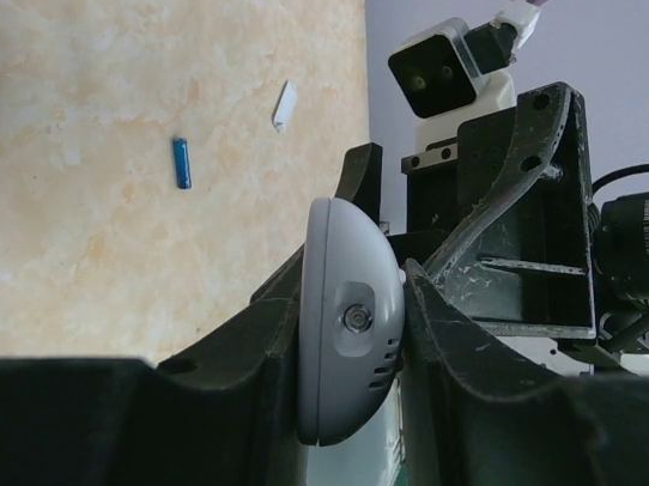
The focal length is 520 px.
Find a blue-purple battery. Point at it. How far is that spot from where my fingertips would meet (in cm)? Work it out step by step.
Where the fingertips would meet: pixel (354, 270), depth: about 14.9 cm
Blue-purple battery: pixel (182, 161), depth: about 43.5 cm
Ahead = object depth - fingertip depth = 43.5 - 14.9 = 28.6 cm
Right of the fingertips: about -14.5 cm
Down from the fingertips: about -5.5 cm
Straight-line distance = sqrt(ahead^2 + right^2 + down^2) = sqrt(28.6^2 + (-14.5)^2 + (-5.5)^2) = 32.5 cm
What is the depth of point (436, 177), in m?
0.270
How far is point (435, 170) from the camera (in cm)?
26.8
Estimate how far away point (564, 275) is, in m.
0.193
